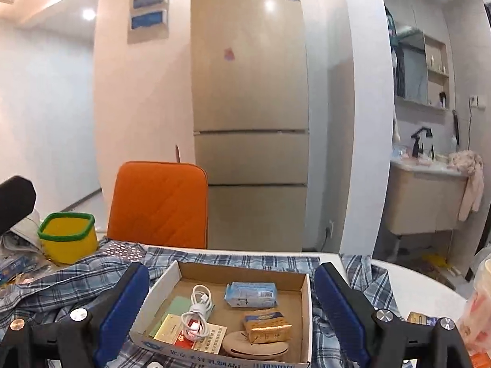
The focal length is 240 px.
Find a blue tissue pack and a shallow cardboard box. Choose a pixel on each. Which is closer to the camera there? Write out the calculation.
Blue tissue pack: pixel (252, 294), depth ≈ 36.0 cm
Shallow cardboard box: pixel (232, 361), depth ≈ 23.8 cm
Comparison: 23.8 < 36.0
Closer to the camera: shallow cardboard box
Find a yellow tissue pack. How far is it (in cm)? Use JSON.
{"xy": [268, 325], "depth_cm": 26.4}
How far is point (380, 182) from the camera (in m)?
1.110
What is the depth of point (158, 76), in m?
1.434
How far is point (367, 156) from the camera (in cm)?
107.8
